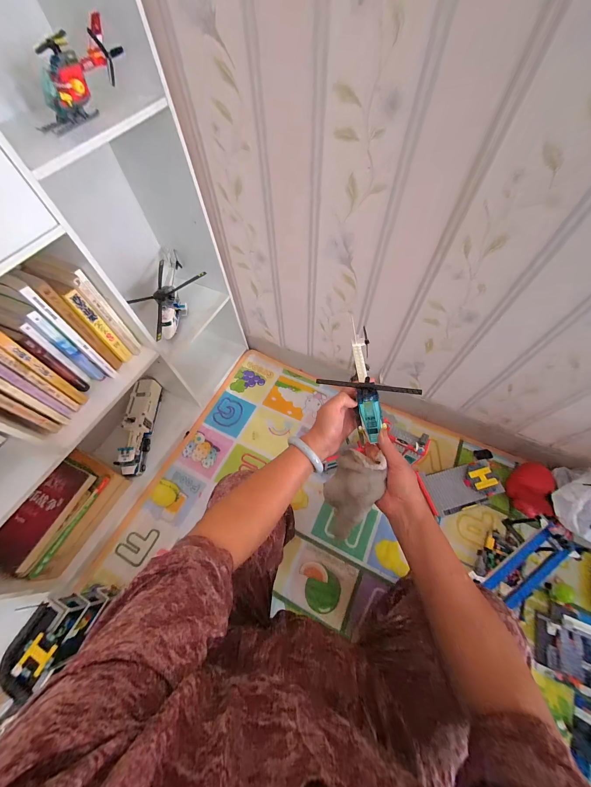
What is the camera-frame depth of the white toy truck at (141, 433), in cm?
91.5
